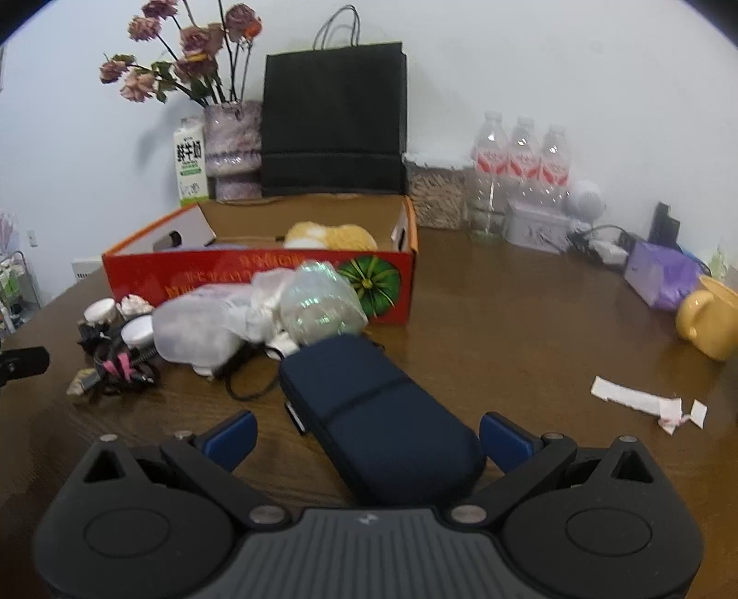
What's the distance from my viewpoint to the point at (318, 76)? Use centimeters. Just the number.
45.6
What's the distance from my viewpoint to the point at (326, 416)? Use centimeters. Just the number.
18.5
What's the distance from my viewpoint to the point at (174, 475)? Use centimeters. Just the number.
7.3
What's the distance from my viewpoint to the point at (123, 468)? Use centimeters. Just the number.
6.1
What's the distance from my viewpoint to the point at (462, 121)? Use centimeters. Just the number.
54.2
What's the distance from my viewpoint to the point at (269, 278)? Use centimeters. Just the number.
25.6
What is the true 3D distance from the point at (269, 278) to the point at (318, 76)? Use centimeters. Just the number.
43.9
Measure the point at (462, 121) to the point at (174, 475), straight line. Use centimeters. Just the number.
68.0
